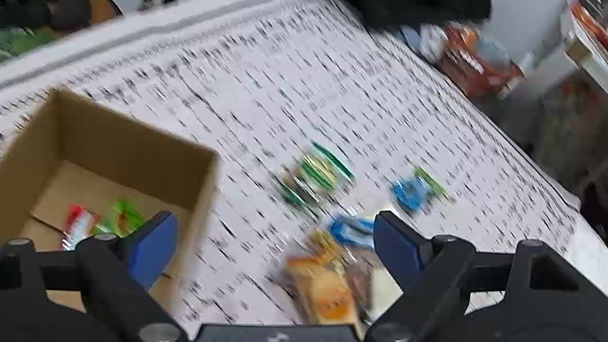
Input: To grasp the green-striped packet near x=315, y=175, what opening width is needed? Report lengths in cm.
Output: 5.2 cm
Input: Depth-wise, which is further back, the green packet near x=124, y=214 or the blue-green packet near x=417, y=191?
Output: The blue-green packet
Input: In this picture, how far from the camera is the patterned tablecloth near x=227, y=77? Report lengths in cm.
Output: 48.5 cm
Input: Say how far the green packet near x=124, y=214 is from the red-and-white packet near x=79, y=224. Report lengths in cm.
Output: 4.1 cm
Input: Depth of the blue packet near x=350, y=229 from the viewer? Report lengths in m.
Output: 0.364 m
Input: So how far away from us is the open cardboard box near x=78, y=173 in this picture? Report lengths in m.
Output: 0.334 m
